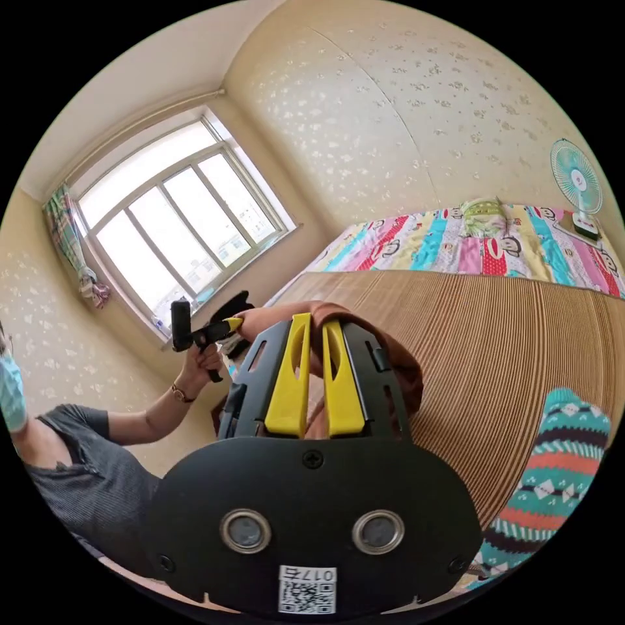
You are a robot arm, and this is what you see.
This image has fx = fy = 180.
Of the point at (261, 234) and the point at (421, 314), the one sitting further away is the point at (261, 234).
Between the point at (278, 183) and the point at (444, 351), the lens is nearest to the point at (444, 351).
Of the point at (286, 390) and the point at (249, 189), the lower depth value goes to the point at (286, 390).
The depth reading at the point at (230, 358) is 107.1 cm.
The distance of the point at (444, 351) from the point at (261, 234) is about 212.4 cm.
